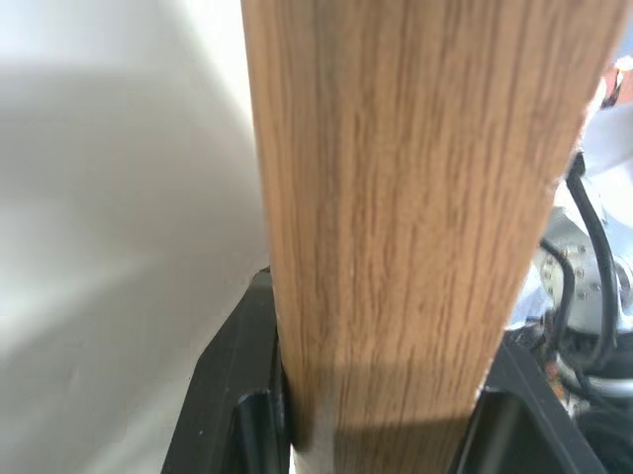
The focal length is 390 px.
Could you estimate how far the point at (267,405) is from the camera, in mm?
Depth: 58 millimetres.
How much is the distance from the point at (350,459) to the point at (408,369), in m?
Just about 0.020 metres.
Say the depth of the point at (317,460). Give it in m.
I'd estimate 0.063 metres.
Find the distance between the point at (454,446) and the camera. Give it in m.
Estimated at 0.060 metres.
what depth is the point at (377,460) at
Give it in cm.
About 6.1 centimetres.
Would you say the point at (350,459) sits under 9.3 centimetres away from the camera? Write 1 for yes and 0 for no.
1
